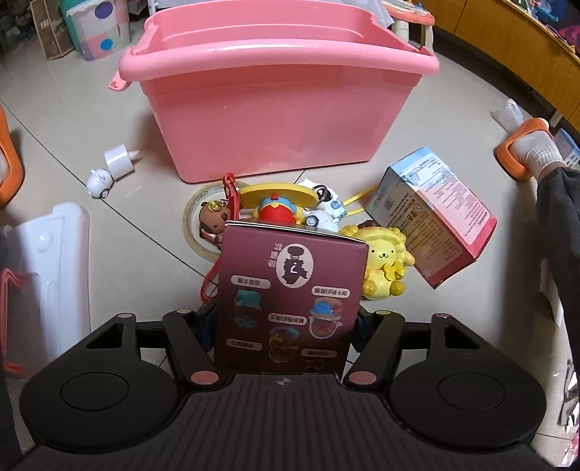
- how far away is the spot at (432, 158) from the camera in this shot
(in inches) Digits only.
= 9.1
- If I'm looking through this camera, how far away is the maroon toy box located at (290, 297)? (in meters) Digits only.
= 0.109
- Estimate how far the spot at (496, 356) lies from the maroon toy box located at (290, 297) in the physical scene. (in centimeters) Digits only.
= 8.2
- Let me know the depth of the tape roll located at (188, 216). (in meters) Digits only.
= 0.254
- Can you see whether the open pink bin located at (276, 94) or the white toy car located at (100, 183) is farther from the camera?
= white toy car
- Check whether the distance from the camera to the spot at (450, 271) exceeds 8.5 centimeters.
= Yes.
